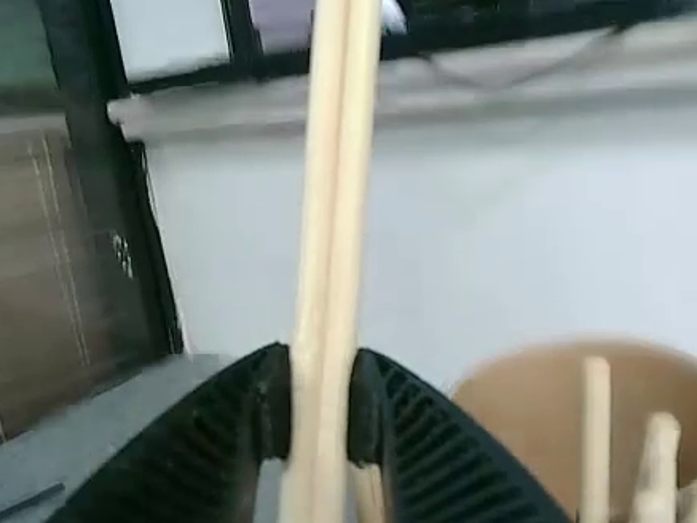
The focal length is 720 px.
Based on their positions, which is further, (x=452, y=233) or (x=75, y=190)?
(x=75, y=190)

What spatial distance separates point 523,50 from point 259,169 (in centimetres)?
27.9

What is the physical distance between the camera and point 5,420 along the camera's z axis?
26.65 inches

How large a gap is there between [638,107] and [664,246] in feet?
0.27

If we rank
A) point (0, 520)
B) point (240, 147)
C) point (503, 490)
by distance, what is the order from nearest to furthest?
point (503, 490) < point (0, 520) < point (240, 147)

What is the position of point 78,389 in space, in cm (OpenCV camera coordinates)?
(-26.5, 12.6, 72.3)

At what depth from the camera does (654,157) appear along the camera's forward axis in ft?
1.30

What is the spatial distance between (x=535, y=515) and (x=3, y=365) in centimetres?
67.9

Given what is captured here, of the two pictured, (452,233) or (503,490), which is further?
(452,233)

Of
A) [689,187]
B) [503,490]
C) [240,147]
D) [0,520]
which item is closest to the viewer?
[503,490]

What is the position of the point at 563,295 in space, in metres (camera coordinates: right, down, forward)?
(0.139, 0.022, 0.462)

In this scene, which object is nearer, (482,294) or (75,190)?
(482,294)

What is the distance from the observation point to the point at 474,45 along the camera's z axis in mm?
430

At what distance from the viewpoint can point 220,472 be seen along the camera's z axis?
97mm

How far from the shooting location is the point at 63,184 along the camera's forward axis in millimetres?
694

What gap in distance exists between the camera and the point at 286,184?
1.977ft

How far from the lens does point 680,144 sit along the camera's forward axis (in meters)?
0.39

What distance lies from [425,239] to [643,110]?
181 mm

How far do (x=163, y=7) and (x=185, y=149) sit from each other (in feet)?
0.43

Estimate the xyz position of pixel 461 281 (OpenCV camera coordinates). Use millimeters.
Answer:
(81, 14, 513)

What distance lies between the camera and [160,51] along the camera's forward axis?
2.241 feet

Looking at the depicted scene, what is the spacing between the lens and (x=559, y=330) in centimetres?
47.3

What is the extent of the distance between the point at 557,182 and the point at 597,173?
0.086ft
